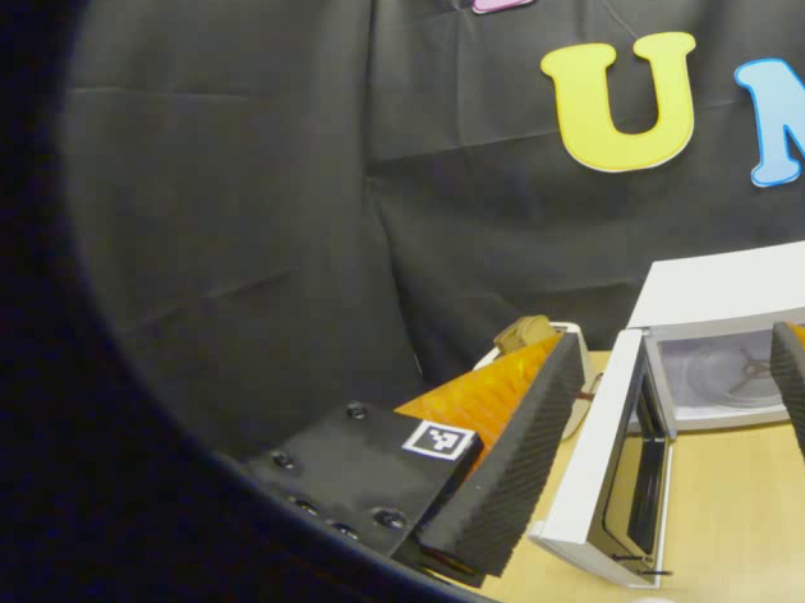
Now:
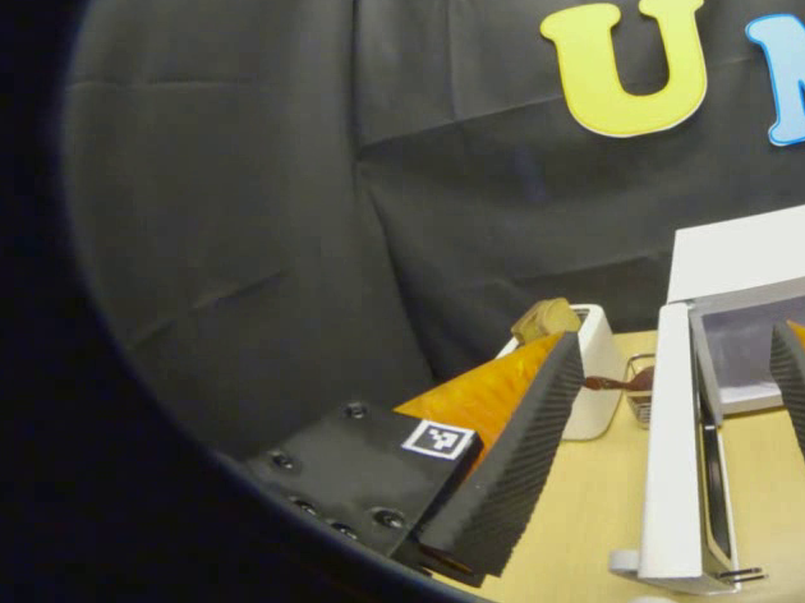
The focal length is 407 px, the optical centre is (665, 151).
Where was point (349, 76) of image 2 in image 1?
[363, 97]
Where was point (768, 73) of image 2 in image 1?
[754, 117]
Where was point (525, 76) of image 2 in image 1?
[525, 108]
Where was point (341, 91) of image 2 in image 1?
[355, 111]
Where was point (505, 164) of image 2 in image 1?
[502, 190]
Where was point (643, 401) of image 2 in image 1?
hidden
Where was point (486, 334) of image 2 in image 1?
[476, 343]
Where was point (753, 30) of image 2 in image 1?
[742, 73]
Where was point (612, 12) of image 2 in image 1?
[608, 52]
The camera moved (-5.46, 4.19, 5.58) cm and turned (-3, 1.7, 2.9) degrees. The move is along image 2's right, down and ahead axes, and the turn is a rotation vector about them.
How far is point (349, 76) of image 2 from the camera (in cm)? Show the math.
Match in image 1: (363, 97)
Lens distortion: too large to triangulate
Estimated depth ≈ 70.9 cm
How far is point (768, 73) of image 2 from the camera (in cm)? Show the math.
Match in image 1: (754, 117)
Lens distortion: too large to triangulate
Estimated depth ≈ 84.6 cm
